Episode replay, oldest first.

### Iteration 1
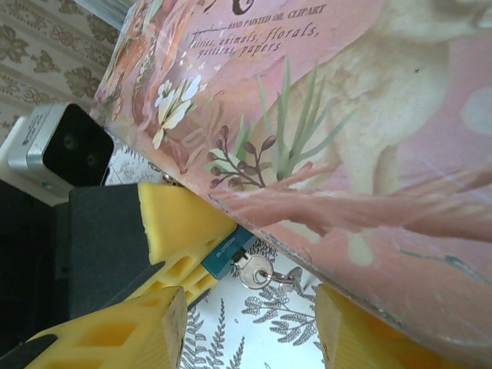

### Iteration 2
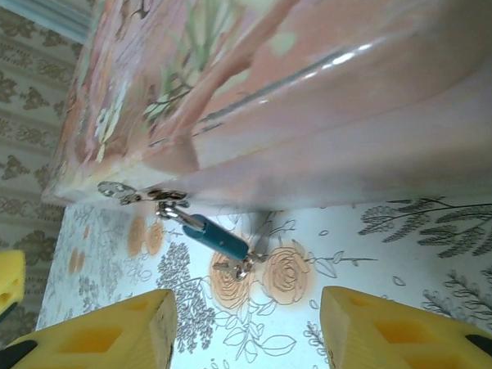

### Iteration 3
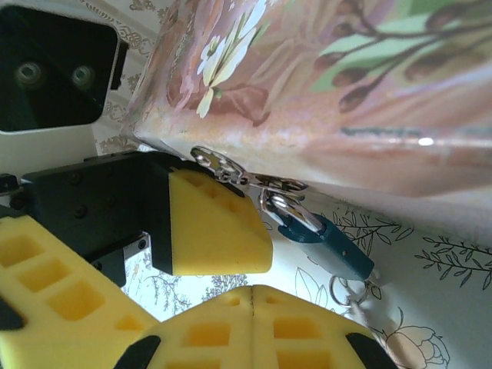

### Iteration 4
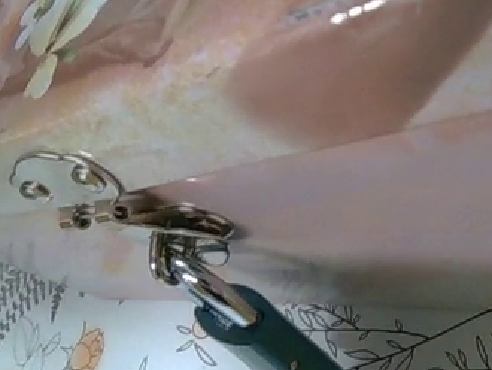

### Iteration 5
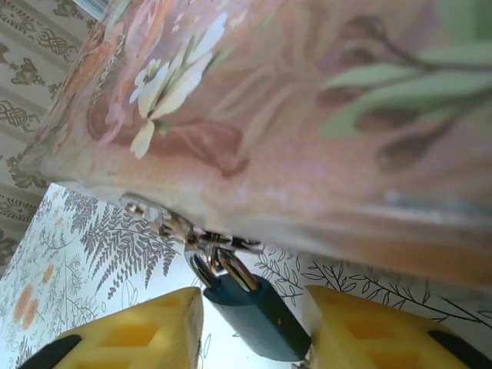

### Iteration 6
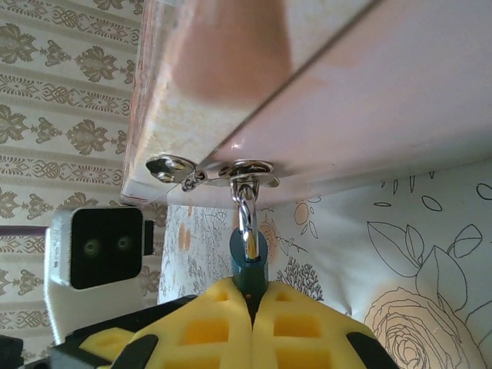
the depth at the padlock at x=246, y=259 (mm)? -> ~83 millimeters.
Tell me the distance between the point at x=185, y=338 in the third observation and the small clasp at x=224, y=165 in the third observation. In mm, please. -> ~50 millimeters.
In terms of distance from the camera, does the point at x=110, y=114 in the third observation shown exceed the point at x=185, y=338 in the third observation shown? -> Yes.
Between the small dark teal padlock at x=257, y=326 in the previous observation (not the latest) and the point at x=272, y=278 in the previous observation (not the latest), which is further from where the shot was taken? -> The point at x=272, y=278 in the previous observation (not the latest).
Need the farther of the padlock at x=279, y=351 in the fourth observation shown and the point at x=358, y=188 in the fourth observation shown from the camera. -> The padlock at x=279, y=351 in the fourth observation shown.
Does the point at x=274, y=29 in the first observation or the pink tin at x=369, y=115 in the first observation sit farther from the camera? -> The point at x=274, y=29 in the first observation.
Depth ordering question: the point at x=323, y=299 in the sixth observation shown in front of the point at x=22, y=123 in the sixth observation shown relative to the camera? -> Yes.
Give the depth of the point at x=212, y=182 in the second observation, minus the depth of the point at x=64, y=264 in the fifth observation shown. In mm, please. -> -182 millimeters.
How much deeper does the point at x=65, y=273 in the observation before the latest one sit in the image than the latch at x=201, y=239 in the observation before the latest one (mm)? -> ~202 millimeters.
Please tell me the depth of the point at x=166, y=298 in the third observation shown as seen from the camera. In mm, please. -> ~251 millimeters.
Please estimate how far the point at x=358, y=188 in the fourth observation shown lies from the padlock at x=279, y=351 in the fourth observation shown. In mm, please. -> ~39 millimeters.
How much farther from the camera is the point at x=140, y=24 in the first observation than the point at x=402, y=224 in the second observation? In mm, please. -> 72 millimeters.
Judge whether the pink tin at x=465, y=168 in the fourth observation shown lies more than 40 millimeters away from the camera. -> Yes.
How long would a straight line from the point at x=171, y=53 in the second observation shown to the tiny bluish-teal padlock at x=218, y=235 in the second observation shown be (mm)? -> ~81 millimeters.
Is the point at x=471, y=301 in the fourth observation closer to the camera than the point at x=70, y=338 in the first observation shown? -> No.
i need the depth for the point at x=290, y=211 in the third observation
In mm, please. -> ~101 millimeters.
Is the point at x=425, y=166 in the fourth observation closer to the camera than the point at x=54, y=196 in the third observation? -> Yes.
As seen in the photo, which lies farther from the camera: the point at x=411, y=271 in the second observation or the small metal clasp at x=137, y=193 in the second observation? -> The small metal clasp at x=137, y=193 in the second observation.
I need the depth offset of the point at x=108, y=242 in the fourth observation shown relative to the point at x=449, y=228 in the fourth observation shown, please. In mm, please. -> ~48 millimeters.
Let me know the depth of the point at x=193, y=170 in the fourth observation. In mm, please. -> ~78 millimeters.
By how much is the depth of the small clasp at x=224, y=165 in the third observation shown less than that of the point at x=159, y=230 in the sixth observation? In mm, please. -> 539 millimeters.
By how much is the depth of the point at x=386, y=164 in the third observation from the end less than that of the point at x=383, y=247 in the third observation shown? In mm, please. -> 49 millimeters.
